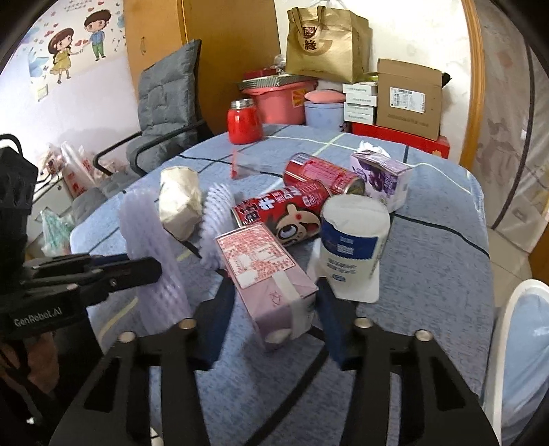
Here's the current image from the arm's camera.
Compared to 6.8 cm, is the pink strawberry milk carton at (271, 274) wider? no
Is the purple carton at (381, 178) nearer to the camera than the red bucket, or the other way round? Checking the red bucket against the purple carton at (381, 178), the one with less depth is the purple carton.
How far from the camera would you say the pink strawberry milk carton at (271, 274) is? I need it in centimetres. The image puts the pink strawberry milk carton at (271, 274) at a depth of 11.1 cm.
